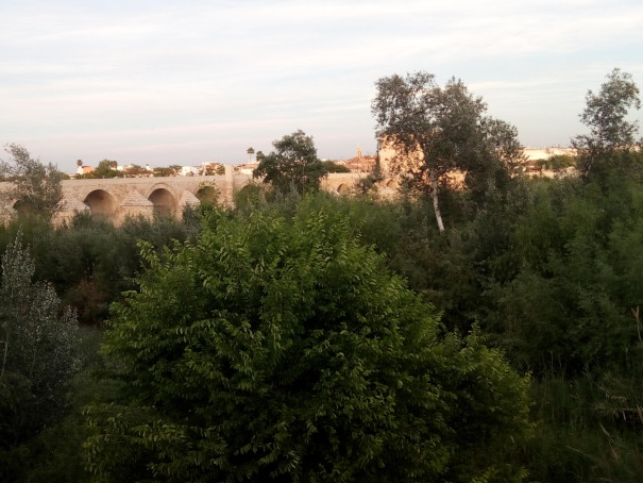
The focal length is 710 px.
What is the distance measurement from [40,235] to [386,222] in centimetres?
1339

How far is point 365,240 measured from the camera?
14855 millimetres

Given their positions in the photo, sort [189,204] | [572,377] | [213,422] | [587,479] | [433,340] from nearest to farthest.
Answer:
1. [213,422]
2. [433,340]
3. [587,479]
4. [572,377]
5. [189,204]

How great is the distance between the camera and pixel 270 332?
184 inches

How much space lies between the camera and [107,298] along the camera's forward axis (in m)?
20.0

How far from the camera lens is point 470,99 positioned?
16.5 meters

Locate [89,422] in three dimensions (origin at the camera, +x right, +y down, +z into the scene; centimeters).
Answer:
(-176, 138, 525)

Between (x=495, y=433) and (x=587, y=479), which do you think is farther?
(x=587, y=479)

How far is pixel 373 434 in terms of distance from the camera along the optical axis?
465cm

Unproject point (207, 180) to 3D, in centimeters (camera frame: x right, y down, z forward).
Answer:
(-887, -476, 5484)

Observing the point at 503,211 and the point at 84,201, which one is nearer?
the point at 503,211

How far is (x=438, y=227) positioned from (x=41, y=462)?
36.3 feet

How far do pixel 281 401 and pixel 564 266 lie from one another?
7917mm

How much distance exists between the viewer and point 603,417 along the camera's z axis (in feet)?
29.3

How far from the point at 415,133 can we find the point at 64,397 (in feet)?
33.5

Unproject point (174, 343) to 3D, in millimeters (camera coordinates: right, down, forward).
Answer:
(-1054, 730, 5031)

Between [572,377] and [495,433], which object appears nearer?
[495,433]

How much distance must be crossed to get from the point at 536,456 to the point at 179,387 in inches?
187

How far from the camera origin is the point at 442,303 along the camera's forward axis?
44.5 feet

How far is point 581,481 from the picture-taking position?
7491mm

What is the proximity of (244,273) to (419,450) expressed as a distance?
1.68 meters

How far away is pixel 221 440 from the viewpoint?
459 cm

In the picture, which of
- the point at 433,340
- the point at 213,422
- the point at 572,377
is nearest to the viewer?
the point at 213,422
